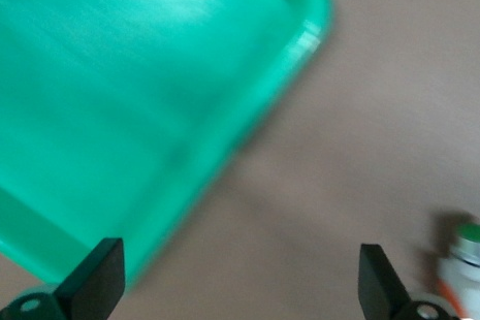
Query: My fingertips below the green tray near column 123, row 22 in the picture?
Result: Yes.
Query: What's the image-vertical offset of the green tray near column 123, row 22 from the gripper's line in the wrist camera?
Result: Looks like 11.2 cm up.
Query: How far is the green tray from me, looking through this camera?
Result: The depth is 24.5 cm.
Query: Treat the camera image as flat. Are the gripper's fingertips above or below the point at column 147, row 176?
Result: The gripper's fingertips appear below the point at column 147, row 176 in the camera image.
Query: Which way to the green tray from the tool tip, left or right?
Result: Left.
